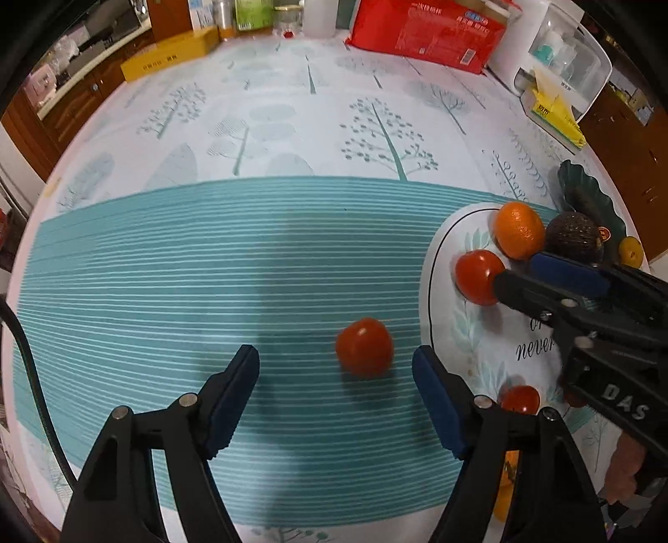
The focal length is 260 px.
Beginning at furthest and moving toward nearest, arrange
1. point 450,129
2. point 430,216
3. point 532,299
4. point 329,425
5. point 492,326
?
1. point 450,129
2. point 430,216
3. point 492,326
4. point 329,425
5. point 532,299

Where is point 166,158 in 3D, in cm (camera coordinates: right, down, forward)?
(-14.6, -11.0, 17.1)

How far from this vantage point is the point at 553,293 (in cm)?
8.2

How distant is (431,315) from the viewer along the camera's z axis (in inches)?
5.65

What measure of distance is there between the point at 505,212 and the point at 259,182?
0.177 metres

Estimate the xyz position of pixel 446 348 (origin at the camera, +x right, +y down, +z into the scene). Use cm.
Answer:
(6.7, 3.9, 13.7)

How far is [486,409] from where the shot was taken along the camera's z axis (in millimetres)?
64

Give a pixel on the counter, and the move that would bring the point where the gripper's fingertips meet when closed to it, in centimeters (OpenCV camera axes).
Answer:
(209, 271), offset (-7.3, -4.1, 1.0)

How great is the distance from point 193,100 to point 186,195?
0.162m

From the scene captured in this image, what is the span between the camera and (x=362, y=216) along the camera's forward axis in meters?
0.163

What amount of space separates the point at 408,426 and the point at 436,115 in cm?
29.2

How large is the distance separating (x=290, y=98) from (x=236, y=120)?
2.40 inches

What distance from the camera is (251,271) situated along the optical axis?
0.143 meters

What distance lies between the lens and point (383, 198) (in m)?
0.170

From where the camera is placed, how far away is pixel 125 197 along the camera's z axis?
0.155 m

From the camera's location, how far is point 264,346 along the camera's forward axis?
0.130 metres

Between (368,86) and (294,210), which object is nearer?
(294,210)

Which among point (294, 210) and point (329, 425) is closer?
point (329, 425)
